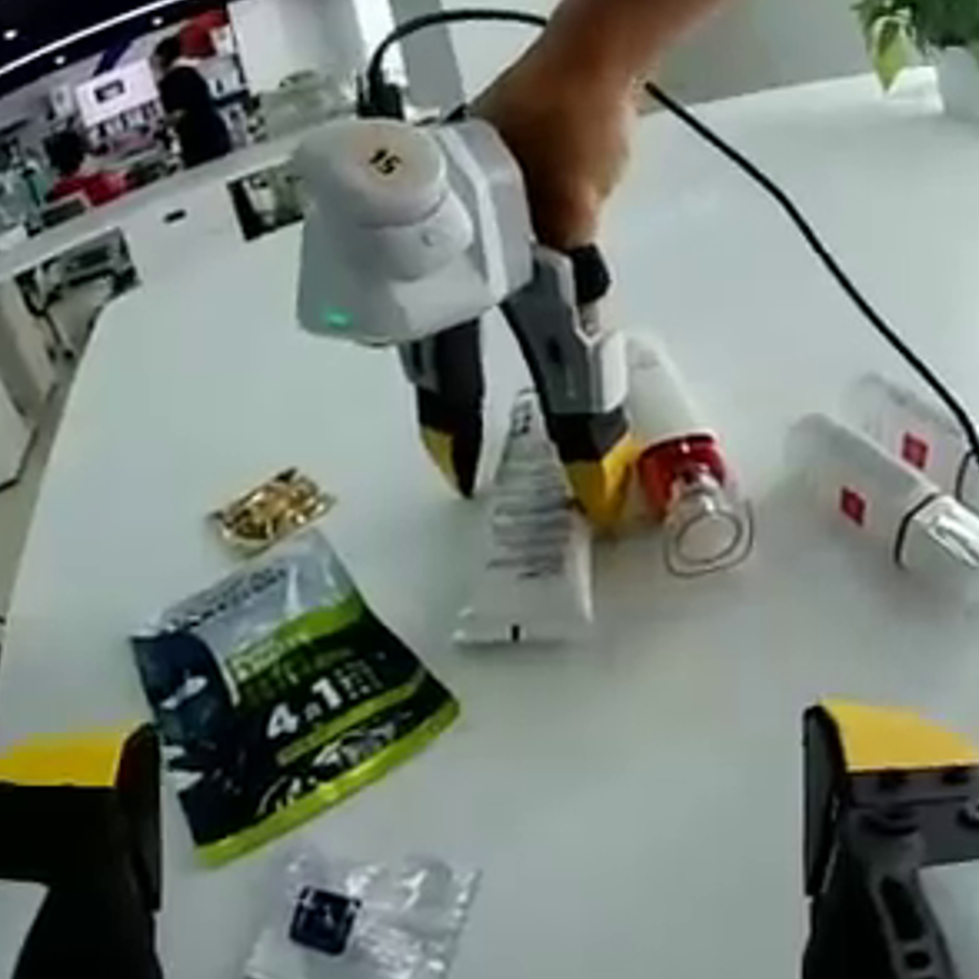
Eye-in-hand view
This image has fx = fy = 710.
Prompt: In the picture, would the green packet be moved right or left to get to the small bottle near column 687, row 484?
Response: right

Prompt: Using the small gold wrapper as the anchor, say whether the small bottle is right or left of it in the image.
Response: right

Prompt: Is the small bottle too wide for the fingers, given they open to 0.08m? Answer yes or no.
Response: no

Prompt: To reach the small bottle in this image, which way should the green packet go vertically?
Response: up

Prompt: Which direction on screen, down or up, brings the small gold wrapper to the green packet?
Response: down

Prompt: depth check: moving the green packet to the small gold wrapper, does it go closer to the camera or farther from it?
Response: farther

